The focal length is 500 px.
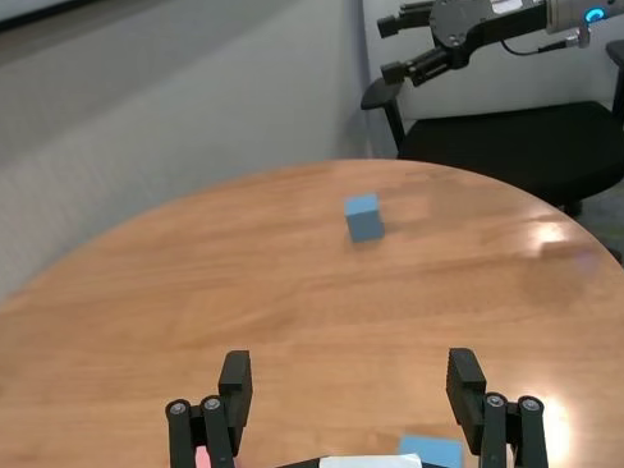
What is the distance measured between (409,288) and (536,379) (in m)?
0.119

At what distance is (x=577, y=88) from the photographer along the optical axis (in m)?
1.327

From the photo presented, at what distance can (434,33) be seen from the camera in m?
0.447

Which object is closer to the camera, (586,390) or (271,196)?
(586,390)

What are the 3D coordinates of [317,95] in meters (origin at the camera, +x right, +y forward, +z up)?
(0.015, 1.225, 0.340)

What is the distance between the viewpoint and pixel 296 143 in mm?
1126

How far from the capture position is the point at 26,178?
562 mm

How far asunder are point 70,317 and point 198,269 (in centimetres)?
12.7

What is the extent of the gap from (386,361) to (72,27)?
21.85 inches

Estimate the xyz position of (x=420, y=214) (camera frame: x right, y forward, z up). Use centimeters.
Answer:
(10.3, 47.4, 1.9)

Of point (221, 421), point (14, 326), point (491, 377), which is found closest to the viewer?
point (221, 421)

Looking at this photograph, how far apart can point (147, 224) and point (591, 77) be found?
1.234 metres

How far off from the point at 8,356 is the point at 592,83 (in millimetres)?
1425

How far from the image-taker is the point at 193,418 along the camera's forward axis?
0.479 ft

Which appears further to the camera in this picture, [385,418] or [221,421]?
[385,418]

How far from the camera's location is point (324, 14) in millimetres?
1248

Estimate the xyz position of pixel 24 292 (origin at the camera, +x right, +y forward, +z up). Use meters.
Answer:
(-0.309, 0.541, -0.063)

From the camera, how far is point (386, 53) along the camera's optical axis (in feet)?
4.677

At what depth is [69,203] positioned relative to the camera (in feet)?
2.010

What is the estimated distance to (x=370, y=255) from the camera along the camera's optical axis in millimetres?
438

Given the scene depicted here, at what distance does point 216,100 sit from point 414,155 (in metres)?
0.642

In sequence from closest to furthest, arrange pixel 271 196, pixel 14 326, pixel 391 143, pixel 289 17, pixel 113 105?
pixel 14 326
pixel 271 196
pixel 113 105
pixel 289 17
pixel 391 143

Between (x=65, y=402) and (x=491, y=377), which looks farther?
(x=65, y=402)
